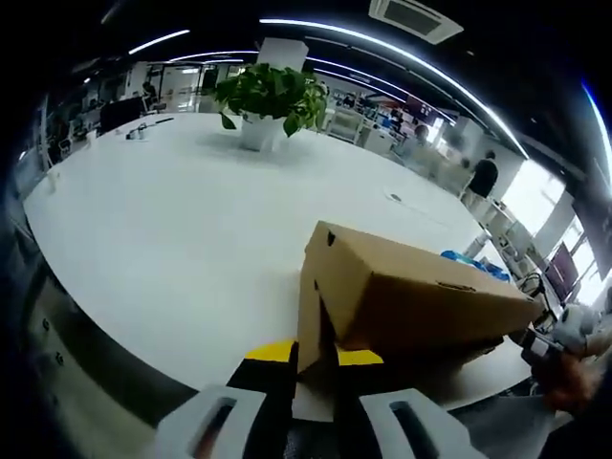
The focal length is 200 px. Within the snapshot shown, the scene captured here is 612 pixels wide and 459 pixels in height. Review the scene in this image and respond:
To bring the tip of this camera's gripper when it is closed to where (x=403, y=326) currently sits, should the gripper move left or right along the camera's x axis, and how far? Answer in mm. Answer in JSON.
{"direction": "right", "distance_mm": 49}

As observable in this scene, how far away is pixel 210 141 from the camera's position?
0.56 meters

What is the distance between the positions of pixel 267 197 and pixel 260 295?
227 mm

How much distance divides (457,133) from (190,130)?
12.352 ft

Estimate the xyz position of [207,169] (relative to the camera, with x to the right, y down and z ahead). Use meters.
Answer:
(-0.263, -0.196, 0.418)

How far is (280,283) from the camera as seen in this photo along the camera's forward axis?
263mm

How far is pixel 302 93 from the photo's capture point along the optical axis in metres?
0.43

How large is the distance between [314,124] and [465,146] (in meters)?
3.55

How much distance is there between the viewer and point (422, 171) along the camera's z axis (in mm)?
2337

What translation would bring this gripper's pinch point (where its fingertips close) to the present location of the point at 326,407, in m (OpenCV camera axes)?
(0.015, 0.116, 0.039)

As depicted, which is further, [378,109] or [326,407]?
[378,109]

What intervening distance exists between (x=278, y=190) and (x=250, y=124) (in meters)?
0.28

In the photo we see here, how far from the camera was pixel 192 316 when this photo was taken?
0.627 ft

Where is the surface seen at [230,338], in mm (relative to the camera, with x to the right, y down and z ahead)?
(-91, 98, 190)

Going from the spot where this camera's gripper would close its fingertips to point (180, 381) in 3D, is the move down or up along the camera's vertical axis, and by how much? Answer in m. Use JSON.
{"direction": "down", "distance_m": 0.082}

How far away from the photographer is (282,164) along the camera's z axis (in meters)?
0.54

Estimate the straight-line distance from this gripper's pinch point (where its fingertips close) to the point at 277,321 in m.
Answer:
0.11

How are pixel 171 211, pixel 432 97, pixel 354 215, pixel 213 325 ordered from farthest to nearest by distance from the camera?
pixel 432 97
pixel 354 215
pixel 171 211
pixel 213 325

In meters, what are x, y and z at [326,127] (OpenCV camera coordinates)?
(0.185, -1.927, 2.775)

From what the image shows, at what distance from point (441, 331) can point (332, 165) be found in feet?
2.08

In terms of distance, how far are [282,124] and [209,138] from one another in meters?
0.29

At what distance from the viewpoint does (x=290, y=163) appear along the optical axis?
0.56 meters

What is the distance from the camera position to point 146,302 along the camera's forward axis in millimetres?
176

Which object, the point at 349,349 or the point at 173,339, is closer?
the point at 349,349

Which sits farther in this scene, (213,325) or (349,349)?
(213,325)

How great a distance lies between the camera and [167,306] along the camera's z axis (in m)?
0.18

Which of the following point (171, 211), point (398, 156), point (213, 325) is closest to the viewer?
point (213, 325)
